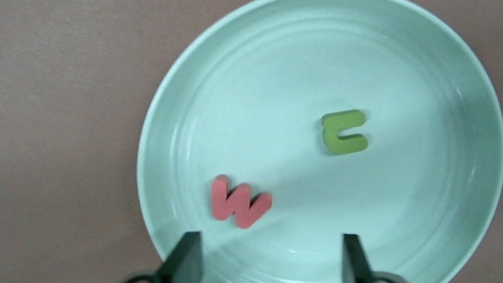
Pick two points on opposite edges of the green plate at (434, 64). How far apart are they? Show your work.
Actual size: about 19.6 cm
Edges: (146, 225), (493, 89)
Apparent size = sqrt((493 - 146)^2 + (225 - 89)^2) = 373 px
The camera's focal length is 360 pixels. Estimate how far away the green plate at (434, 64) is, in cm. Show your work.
Depth = focal length * actual size / apparent size = 360 * 19.6 / 373 = 18.9 cm
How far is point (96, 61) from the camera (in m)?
0.19
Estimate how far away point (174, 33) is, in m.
0.19
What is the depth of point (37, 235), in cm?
20.8
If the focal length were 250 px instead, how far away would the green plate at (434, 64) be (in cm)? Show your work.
Depth = focal length * actual size / apparent size = 250 * 19.6 / 373 = 13.1 cm
